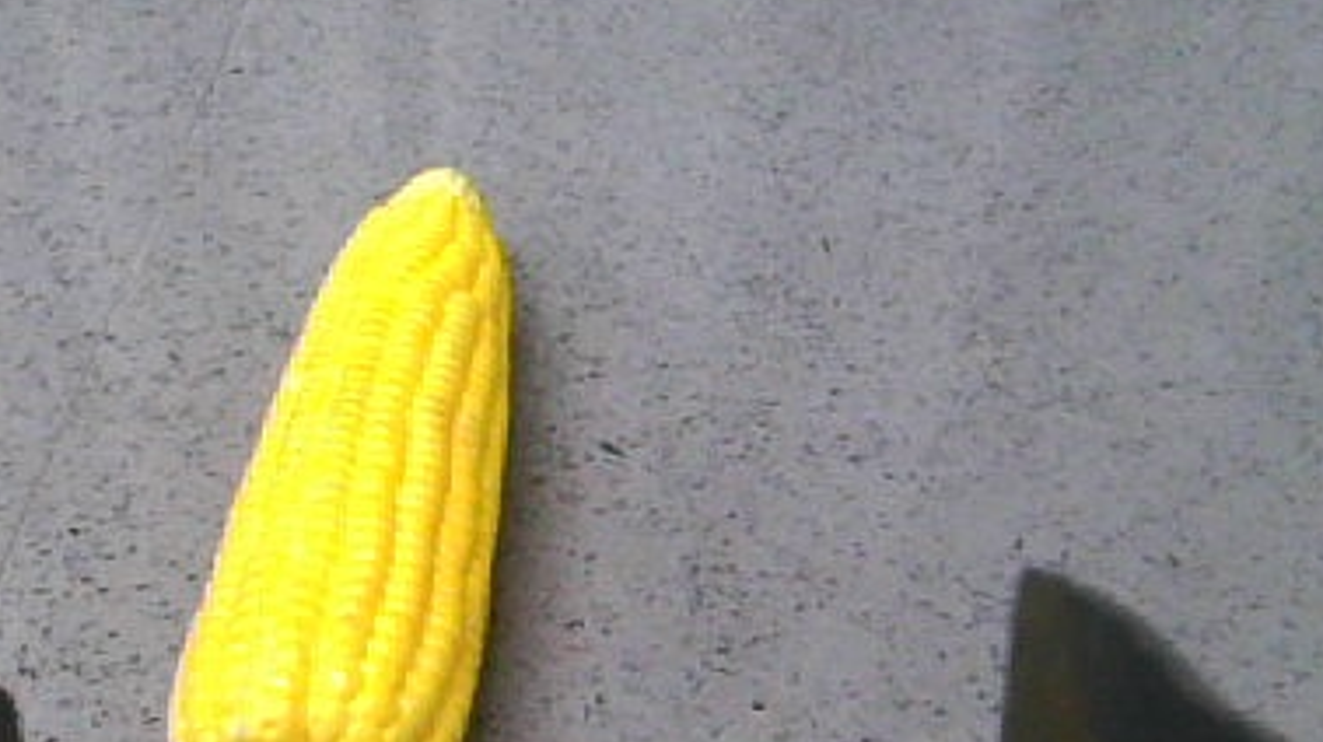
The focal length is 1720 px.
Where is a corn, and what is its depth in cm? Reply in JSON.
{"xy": [327, 684], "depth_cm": 27.9}
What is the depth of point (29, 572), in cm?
35.3
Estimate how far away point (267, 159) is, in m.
0.473
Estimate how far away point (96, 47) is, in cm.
51.8
